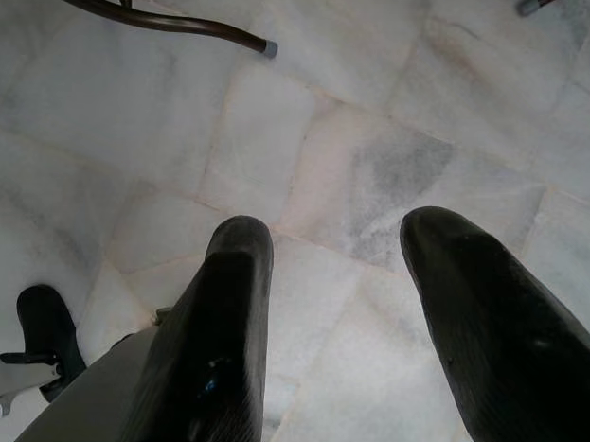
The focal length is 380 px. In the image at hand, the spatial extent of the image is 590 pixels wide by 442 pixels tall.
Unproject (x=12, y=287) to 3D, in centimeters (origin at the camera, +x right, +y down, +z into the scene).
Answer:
(-46.1, 10.8, 62.4)

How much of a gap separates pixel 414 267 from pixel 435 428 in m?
0.696

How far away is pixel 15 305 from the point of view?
2.042 feet

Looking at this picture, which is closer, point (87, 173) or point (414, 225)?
point (414, 225)

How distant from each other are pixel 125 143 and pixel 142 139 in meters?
0.029

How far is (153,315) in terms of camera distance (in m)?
0.636

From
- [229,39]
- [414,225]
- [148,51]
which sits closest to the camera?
[414,225]

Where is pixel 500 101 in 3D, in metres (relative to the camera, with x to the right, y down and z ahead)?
(0.370, -0.214, 0.681)

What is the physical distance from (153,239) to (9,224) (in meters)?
0.234

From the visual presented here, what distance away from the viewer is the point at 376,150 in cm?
66.6

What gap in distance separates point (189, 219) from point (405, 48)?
0.483 m

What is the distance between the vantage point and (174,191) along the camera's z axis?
643 mm

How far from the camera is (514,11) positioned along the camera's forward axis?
688mm

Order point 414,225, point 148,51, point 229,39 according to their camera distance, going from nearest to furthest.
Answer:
point 414,225 < point 229,39 < point 148,51

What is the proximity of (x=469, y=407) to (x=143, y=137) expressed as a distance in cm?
66.5

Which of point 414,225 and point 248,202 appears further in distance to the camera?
point 248,202

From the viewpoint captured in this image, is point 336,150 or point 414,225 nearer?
point 414,225

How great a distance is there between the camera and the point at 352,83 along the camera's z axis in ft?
2.187

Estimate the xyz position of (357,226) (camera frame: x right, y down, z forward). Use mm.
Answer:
(108, 10, 660)

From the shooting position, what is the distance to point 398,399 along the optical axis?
65.7 cm

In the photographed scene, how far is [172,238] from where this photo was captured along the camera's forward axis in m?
0.641

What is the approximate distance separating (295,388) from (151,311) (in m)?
0.275

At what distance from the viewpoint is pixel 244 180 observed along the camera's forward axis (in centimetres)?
65.2
